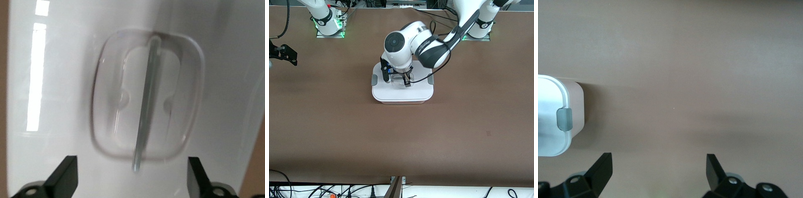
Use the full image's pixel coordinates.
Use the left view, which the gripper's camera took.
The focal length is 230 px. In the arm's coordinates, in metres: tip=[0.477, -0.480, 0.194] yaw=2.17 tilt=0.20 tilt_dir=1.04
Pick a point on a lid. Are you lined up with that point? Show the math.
Lid: at (128, 82)
Where the gripper would land: (130, 120)
Gap right in the picture ≈ -0.001 m
Gap up in the picture ≈ 0.042 m
Picture right, in the arm's axes = (cos(yaw), sin(yaw)) = (cos(2.17), sin(2.17)) = (-0.564, 0.826)
Picture up, in the arm's axes = (-sin(yaw), cos(yaw)) = (-0.826, -0.564)
Move = gap right × picture right + gap up × picture up = -0.001 × (-0.564, 0.826) + 0.042 × (-0.826, -0.564) = (-0.034, -0.025) m
New position = tip + move = (0.477, -0.480) + (-0.034, -0.025) = (0.443, -0.505) m
Length of the move = √((-0.034)² + (-0.025)²) = 0.042 m
Lined up (within 0.02 m)? 0.042 ≥ 0.02, so no
